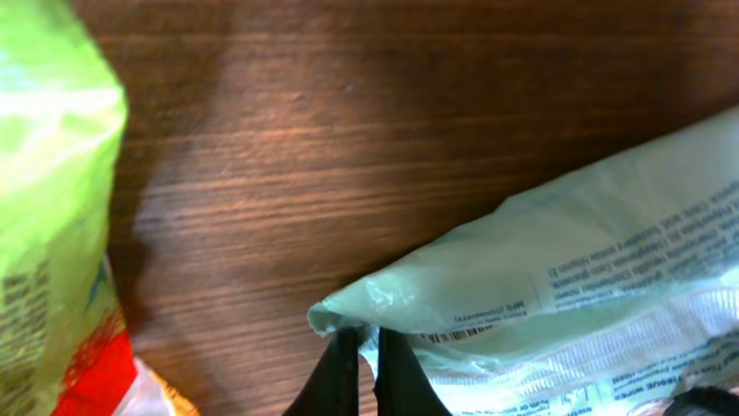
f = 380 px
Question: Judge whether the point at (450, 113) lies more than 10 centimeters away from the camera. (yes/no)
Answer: No.

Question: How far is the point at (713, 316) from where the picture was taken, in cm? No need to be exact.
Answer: 8 centimeters.

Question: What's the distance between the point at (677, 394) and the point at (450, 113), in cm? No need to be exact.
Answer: 9 centimeters.

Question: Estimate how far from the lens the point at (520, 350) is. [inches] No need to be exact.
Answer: 3 inches.

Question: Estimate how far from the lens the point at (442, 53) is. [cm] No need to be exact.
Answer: 6 centimeters.

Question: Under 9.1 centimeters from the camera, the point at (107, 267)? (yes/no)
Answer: Yes.

